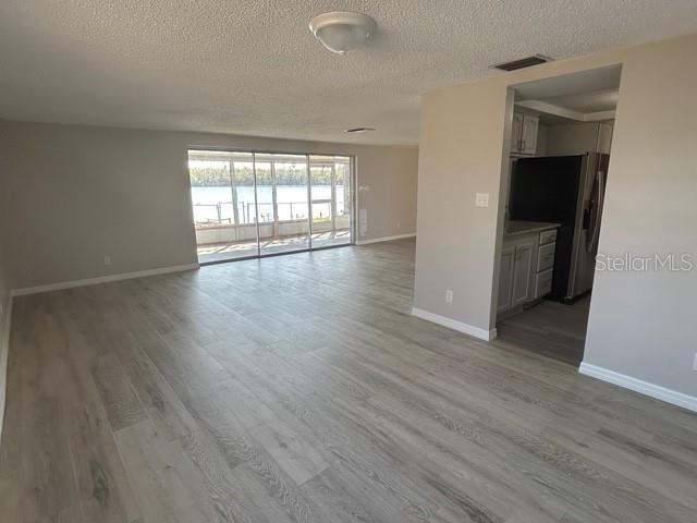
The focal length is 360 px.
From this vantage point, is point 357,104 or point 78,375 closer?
point 78,375

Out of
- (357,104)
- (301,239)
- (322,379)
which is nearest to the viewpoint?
(322,379)

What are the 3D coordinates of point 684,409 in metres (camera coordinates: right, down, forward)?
(2.17, 0.95, 2.36)

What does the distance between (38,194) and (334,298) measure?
4.19 metres

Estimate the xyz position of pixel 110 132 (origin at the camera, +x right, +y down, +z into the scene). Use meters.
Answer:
(-3.43, -1.86, 5.26)

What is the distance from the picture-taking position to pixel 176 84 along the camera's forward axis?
118 inches

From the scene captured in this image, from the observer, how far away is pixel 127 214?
18.3 ft

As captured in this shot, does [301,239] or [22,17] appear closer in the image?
[22,17]

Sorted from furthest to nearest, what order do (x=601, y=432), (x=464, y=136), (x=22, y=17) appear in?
(x=464, y=136) → (x=601, y=432) → (x=22, y=17)

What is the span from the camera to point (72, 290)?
16.8 feet

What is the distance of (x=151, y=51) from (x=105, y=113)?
254 centimetres

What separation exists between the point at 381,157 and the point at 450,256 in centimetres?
575

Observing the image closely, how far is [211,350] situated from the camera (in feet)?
10.6

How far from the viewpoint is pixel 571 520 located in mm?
1589

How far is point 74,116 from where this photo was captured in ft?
14.1

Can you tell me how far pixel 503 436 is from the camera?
212 centimetres

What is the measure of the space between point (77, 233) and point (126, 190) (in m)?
0.91

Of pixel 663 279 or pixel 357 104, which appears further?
pixel 357 104

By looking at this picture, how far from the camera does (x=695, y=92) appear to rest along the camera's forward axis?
2135 mm

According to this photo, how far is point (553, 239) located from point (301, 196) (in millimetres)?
5039

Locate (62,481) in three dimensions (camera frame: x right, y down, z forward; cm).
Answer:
(-143, 109, 182)

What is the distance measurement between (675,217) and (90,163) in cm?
649

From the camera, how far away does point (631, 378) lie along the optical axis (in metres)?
2.59
